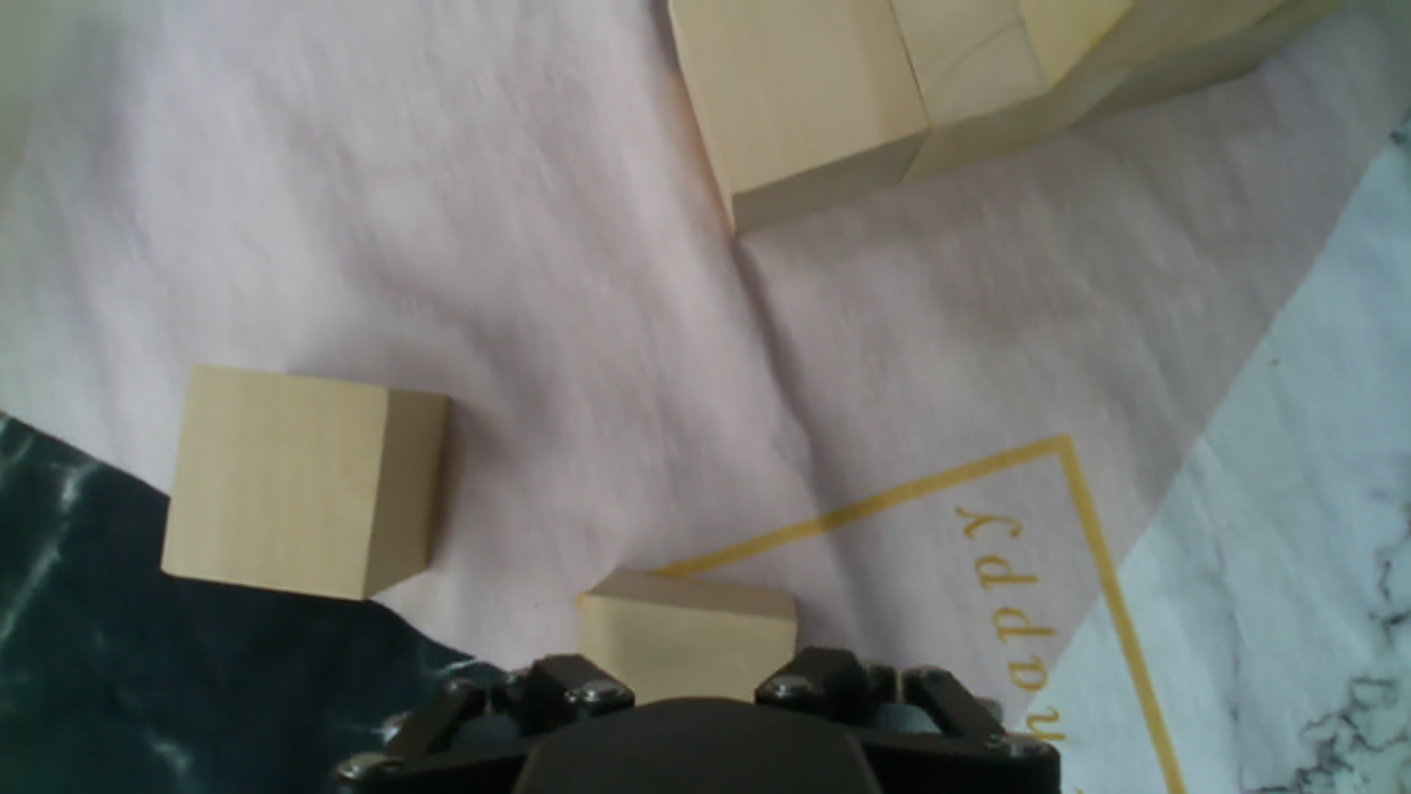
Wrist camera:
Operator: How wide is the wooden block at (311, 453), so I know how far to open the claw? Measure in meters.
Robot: approximately 0.074 meters
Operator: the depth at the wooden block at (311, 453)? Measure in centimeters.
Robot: approximately 28.1 centimeters
